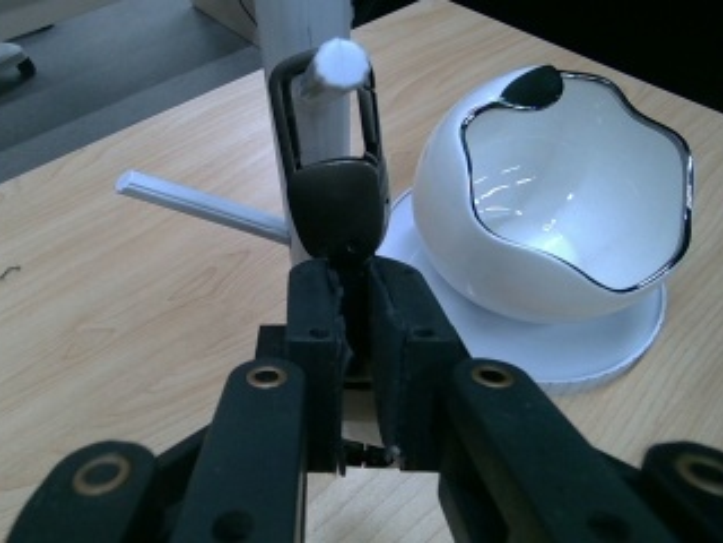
Measured across, the white bowl comes to 12.3 centimeters.
From the look of it, the white bowl is 29.2 centimeters from the camera.
